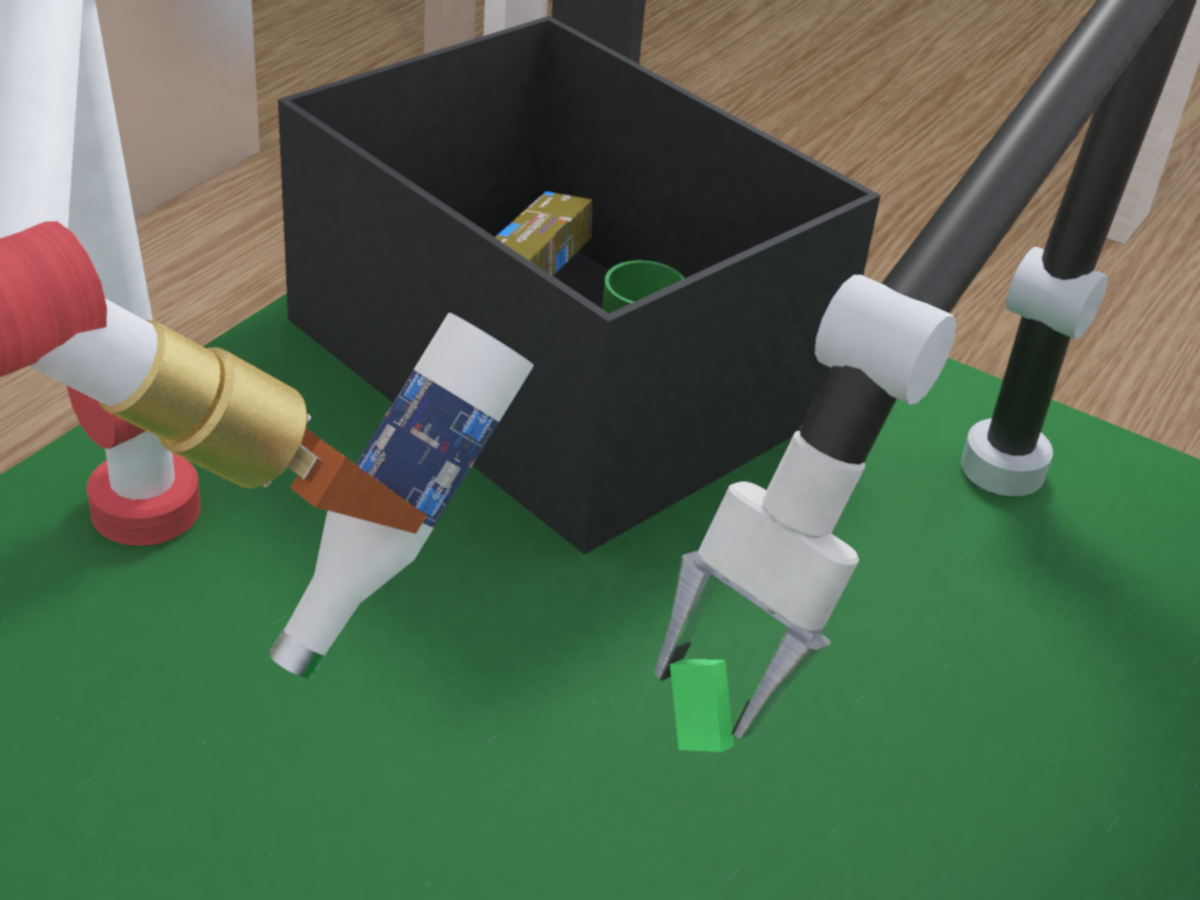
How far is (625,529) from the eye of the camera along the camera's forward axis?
1295 mm

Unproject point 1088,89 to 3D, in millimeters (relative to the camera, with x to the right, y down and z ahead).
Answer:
(304, -224, 1017)

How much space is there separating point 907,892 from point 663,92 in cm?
72.6

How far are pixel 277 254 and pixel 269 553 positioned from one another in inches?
64.25

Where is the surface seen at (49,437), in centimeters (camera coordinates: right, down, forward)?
(-79.8, -1.8, 236.9)

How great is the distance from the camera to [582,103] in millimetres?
1522

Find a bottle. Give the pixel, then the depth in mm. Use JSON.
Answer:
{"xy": [414, 470], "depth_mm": 956}

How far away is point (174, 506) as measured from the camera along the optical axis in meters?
1.23

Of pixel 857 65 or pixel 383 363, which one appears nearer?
pixel 383 363

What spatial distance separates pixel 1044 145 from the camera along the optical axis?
3.234ft

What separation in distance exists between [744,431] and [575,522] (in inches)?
6.96

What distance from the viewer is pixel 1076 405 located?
2.64 m

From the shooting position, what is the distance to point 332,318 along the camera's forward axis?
142.4cm

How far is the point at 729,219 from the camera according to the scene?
1.44 m

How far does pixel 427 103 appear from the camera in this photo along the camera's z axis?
1460 mm

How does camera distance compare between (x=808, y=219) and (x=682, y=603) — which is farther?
(x=808, y=219)

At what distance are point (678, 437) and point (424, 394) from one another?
1.182 feet

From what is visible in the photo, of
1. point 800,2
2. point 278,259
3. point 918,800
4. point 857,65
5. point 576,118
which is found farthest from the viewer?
point 800,2
